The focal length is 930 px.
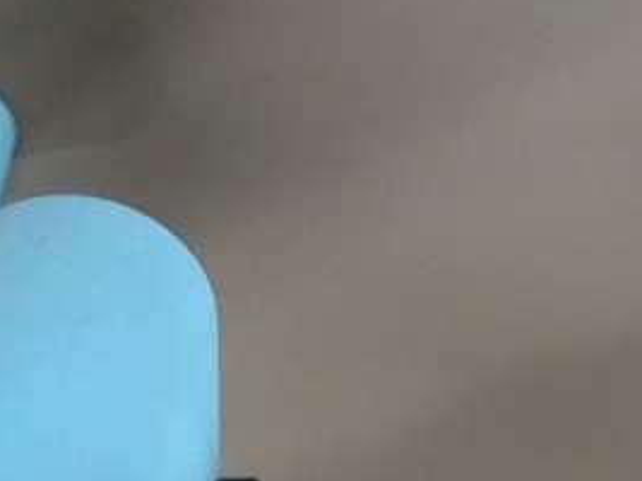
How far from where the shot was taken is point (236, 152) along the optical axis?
0.510m

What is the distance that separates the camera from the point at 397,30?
460 mm

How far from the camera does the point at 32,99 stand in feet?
1.596

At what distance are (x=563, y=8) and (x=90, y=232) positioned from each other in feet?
1.120

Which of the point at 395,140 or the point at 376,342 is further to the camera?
the point at 376,342

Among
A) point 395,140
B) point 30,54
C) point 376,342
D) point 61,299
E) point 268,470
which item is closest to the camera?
point 61,299

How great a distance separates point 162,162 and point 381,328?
17.7 centimetres

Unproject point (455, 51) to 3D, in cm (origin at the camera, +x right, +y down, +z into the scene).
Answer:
(6.7, -9.5, 46.7)

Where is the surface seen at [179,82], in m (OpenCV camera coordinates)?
(-0.075, -0.083, 0.481)

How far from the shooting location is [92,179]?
20.53 inches

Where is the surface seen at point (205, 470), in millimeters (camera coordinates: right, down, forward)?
(-18, 36, 149)

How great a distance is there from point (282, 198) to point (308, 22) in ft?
0.362

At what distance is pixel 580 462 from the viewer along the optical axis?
66.8 cm

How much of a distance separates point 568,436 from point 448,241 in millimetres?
193

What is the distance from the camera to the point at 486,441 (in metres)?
0.657

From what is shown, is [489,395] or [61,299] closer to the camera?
[61,299]

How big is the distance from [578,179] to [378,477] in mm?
284

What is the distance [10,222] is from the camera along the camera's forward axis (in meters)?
0.171

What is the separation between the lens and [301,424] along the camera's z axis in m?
0.652

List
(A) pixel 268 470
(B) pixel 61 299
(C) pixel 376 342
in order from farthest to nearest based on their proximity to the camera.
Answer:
(A) pixel 268 470 > (C) pixel 376 342 > (B) pixel 61 299

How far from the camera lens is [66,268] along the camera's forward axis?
0.513 feet

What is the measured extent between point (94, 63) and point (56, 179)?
0.082 meters

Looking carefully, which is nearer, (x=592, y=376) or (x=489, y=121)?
(x=489, y=121)
